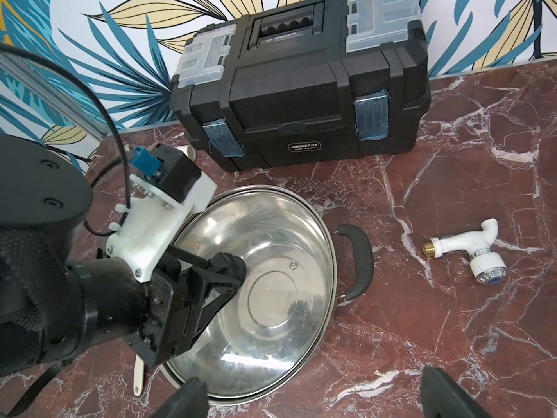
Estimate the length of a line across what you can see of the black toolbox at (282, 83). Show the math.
True span ≈ 38.6 cm
Edges: (171, 96), (426, 68)
Apparent span = √((426 - 171)² + (96 - 68)²) = 257 px
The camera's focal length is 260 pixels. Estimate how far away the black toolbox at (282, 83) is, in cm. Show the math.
Distance from the camera = focal length · true span / apparent span = 260 · 38.6 / 257 = 39.1 cm
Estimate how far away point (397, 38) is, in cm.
33.8
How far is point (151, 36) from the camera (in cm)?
54.0
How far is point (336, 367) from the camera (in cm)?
37.3
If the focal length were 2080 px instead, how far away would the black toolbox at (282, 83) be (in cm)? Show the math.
Distance from the camera = focal length · true span / apparent span = 2080 · 38.6 / 257 = 312.4 cm
